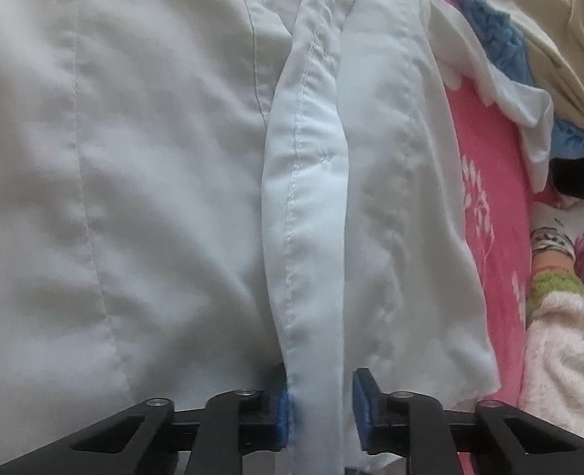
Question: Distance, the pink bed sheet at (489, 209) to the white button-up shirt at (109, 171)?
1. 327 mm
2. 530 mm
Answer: 1. 327 mm

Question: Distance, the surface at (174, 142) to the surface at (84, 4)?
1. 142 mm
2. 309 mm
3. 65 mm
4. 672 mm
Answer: 3. 65 mm

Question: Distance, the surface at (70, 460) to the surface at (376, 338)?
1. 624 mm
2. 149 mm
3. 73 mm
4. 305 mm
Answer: 2. 149 mm

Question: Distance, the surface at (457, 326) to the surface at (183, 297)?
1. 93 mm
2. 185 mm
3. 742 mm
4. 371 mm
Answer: 2. 185 mm

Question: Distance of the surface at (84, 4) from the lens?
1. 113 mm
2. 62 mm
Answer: 1. 113 mm

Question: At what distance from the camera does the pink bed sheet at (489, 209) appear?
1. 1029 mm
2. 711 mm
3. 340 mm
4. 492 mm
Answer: 3. 340 mm

